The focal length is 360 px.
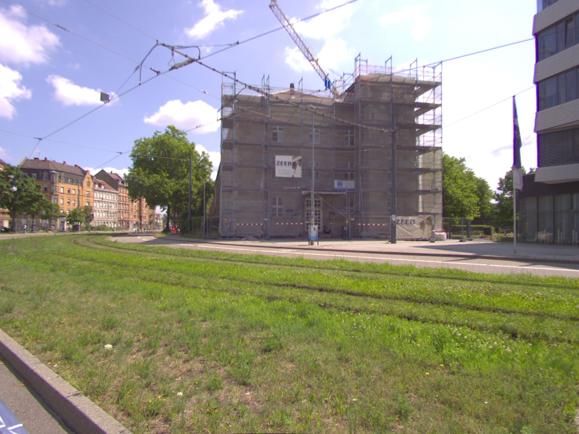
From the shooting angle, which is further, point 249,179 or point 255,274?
point 249,179

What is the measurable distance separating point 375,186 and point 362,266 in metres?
23.7

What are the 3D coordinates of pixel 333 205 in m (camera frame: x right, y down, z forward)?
(4.23, -1.07, 35.04)

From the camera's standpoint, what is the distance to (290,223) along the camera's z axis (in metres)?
33.9

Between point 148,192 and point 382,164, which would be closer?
point 382,164

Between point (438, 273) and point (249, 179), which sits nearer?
point (438, 273)

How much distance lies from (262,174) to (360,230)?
10209 millimetres

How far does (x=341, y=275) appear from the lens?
9.40 meters

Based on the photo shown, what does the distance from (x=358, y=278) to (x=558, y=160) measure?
25.5m

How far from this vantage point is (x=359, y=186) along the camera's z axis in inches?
1403

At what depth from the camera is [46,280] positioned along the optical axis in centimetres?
860

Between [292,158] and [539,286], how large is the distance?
2545 cm

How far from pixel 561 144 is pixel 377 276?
25.1 m

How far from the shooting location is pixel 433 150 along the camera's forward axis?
114 feet

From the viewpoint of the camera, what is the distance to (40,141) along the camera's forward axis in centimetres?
1728

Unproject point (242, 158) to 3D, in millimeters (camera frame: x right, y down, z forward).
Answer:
(-4310, -5207, 33087)

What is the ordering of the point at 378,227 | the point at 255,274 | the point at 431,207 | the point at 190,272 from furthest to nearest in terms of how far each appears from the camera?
the point at 431,207
the point at 378,227
the point at 190,272
the point at 255,274

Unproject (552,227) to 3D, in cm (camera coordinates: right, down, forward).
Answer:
(2099, 80, 2989)

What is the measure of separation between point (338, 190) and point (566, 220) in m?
17.8

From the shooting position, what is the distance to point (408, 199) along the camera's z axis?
35.2 meters

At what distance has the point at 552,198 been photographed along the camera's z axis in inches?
1174

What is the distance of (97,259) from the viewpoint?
48.2 feet

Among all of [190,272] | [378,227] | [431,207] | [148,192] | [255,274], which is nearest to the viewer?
[255,274]
